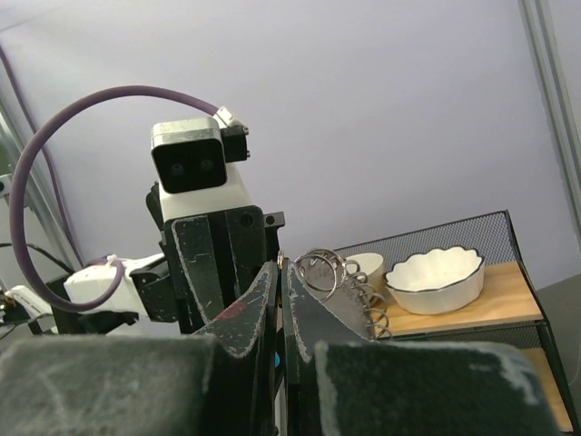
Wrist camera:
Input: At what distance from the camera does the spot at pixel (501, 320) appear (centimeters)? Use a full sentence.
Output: In camera coordinates, the spot at pixel (501, 320) has a depth of 41.9 cm.
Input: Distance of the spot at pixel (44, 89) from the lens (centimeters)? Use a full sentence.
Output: The z-distance from the camera to the spot at pixel (44, 89) is 69.2 cm.
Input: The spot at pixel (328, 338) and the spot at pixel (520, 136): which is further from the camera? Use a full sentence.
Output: Between the spot at pixel (328, 338) and the spot at pixel (520, 136), the more distant from the lens is the spot at pixel (520, 136).
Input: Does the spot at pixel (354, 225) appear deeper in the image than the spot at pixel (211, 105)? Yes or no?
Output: Yes.
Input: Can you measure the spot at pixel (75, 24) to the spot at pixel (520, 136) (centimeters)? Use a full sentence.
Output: distance from the spot at pixel (75, 24) to the spot at pixel (520, 136) is roughly 90.5 cm
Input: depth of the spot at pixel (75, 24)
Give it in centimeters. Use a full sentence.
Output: The camera sees the spot at pixel (75, 24) at a depth of 67.2 cm.
